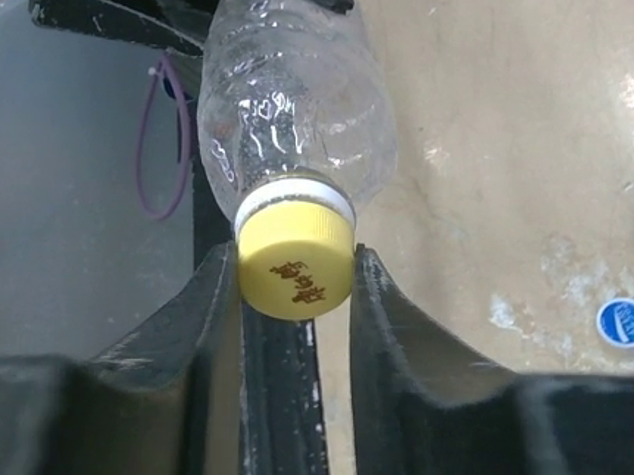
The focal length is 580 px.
Prompt: Printed on a clear overhead transparency and flipped over, which side of the yellow cap located at (294, 243) would the blue cap located at (624, 321) show up on, left or right?
Response: left

Prompt: From the camera's view, does putting your hand on the left side of the yellow cap located at (294, 243) and pushing move the yellow cap located at (294, 243) toward the blue cap located at (624, 321)?
Response: yes

Prompt: If a point cloud filter discards everything beyond a cutoff distance, which of the blue cap located at (624, 321) or the yellow cap located at (294, 243) could survive while the other is cut?
Response: the yellow cap

Prompt: Working up from the photo's lower edge, would the bottle located at (297, 130) be met later than the yellow cap located at (294, 243)?
Response: yes

